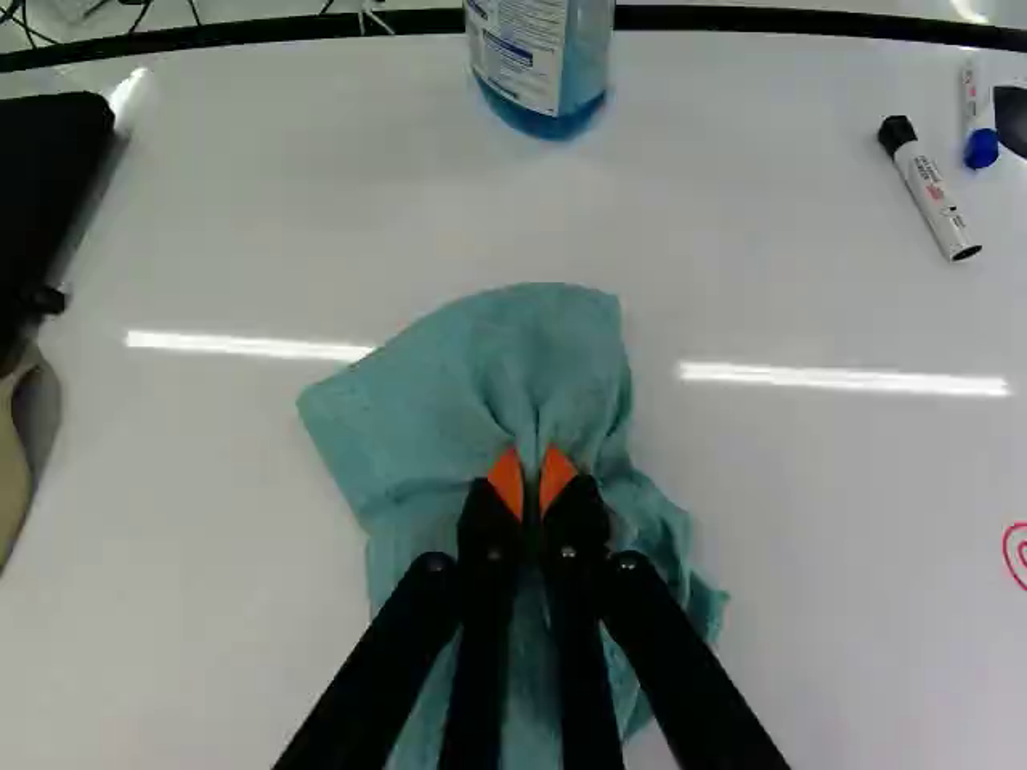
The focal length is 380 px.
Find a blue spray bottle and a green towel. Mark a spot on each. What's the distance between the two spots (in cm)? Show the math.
Blue spray bottle: at (543, 63), depth ≈ 23.8 cm
Green towel: at (480, 387), depth ≈ 18.4 cm
Difference in the image plane ≈ 20.9 cm
Depth difference = 23.8 - 18.4 = 5.4 cm
Total distance = sqrt(difference in the image plane^2 + depth difference^2) = sqrt(20.9^2 + 5.4^2) = 21.6 cm
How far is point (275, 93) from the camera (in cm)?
31.5
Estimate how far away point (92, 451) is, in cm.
22.7
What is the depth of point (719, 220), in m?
0.261
